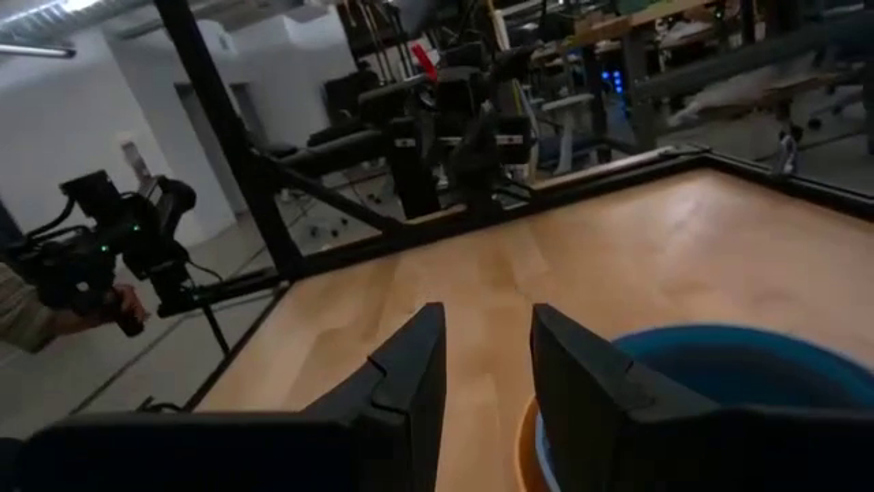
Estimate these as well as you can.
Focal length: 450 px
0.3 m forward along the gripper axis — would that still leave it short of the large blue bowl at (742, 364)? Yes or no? No
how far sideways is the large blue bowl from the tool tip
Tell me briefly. I'd say 0.15 m to the right.
